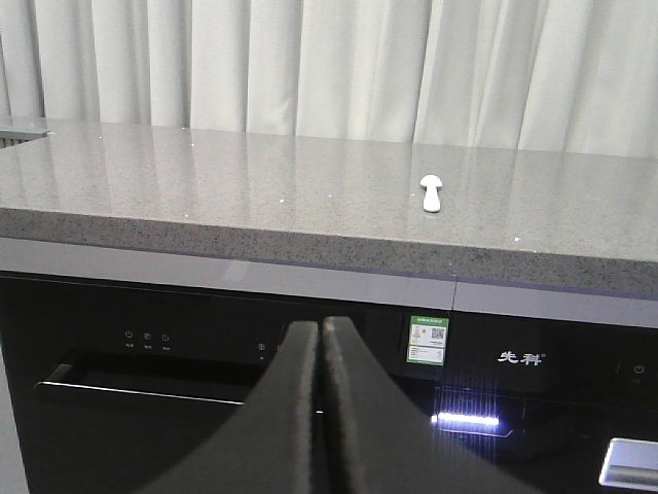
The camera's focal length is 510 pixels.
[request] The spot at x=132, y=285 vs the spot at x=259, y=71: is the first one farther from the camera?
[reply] No.
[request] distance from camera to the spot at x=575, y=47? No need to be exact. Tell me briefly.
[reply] The range from the camera to the spot at x=575, y=47 is 105 centimeters.
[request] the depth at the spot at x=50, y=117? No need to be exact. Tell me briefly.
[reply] The distance from the camera to the spot at x=50, y=117 is 128 centimeters.
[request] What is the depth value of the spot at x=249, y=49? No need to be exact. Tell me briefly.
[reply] In camera coordinates, the spot at x=249, y=49 has a depth of 115 centimeters.
